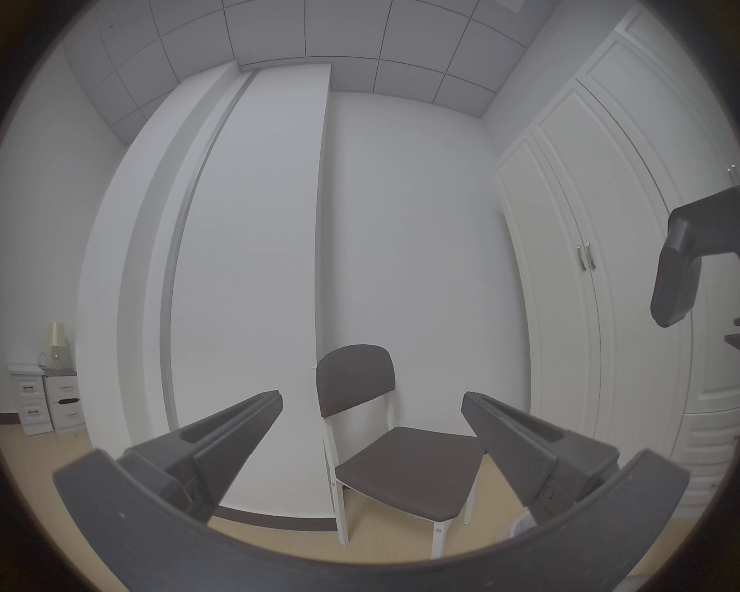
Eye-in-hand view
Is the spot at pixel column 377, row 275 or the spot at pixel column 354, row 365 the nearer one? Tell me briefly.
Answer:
Closer: the spot at pixel column 354, row 365
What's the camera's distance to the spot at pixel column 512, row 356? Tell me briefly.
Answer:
Close to 106.3 centimetres.
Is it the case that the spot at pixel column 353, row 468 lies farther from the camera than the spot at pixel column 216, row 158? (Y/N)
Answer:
N
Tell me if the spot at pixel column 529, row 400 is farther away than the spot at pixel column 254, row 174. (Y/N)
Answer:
Y
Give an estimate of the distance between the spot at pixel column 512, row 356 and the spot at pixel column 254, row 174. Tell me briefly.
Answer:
It comes to 173.7 centimetres.
